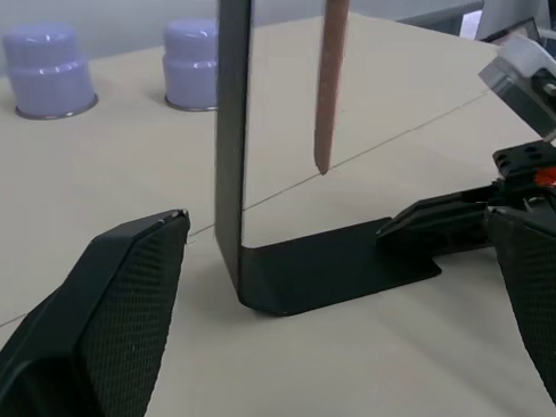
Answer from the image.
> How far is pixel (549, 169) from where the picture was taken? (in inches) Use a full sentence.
Pixel (549, 169) appears at a camera distance of 8.1 inches.
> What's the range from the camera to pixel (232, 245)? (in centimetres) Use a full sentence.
The distance between the lens and pixel (232, 245) is 19.6 centimetres.
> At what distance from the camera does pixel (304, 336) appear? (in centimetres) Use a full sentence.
The camera sees pixel (304, 336) at a depth of 22.1 centimetres.
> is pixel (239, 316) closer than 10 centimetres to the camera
No.
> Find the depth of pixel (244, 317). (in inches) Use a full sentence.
Pixel (244, 317) lies at roughly 9.1 inches from the camera.
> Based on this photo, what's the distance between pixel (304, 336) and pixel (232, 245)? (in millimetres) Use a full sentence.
Measured in 3D, the distance from pixel (304, 336) to pixel (232, 245) is 62 millimetres.
